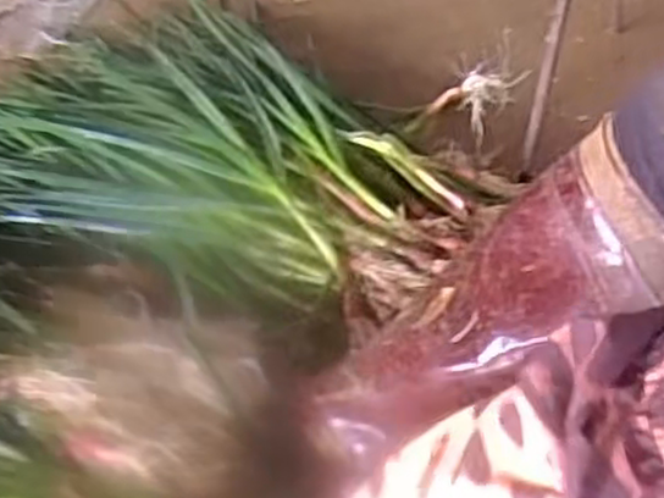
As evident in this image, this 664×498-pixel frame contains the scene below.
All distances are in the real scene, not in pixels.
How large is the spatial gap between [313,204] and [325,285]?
79mm

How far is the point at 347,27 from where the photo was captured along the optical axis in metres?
1.31

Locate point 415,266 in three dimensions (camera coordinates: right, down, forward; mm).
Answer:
(71, 15, 801)

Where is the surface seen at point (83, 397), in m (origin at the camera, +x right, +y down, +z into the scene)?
(-0.159, 0.095, 0.596)

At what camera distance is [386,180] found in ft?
2.86

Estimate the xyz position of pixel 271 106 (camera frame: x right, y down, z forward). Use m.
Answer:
(-0.061, -0.143, 0.940)

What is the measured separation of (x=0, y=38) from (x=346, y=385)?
2.964 ft

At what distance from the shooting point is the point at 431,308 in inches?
22.39

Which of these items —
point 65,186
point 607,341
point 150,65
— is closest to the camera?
point 607,341

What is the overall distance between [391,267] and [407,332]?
0.755 ft

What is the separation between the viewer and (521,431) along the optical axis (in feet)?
1.04

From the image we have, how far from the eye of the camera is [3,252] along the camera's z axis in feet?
2.88

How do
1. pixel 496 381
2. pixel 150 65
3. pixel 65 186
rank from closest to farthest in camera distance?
pixel 496 381, pixel 65 186, pixel 150 65

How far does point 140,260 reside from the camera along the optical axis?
84.4 cm

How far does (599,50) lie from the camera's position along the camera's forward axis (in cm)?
122.1

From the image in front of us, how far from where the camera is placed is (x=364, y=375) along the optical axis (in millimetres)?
585

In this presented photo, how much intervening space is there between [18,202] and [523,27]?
2.312 ft

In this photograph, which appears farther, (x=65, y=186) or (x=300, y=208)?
(x=65, y=186)

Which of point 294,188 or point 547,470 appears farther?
point 294,188

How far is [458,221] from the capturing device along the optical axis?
2.765 ft

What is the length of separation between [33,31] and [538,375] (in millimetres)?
1139

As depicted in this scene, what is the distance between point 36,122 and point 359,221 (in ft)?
1.30

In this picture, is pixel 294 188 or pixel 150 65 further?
pixel 150 65
